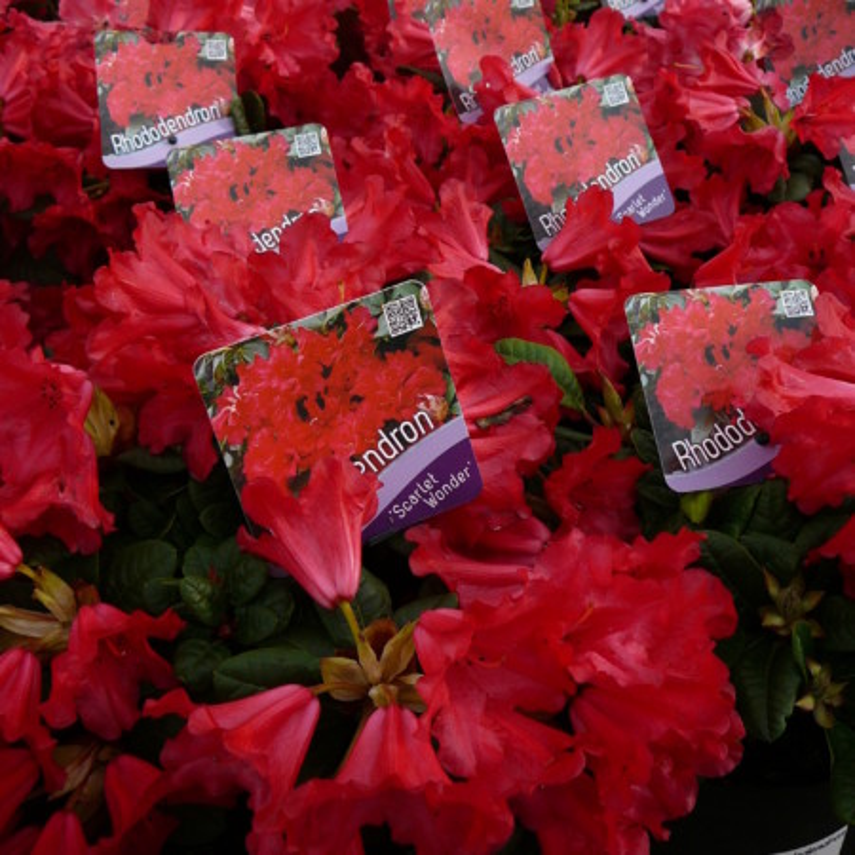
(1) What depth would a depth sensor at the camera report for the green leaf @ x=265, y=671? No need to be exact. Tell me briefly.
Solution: Somewhere near 48 cm.
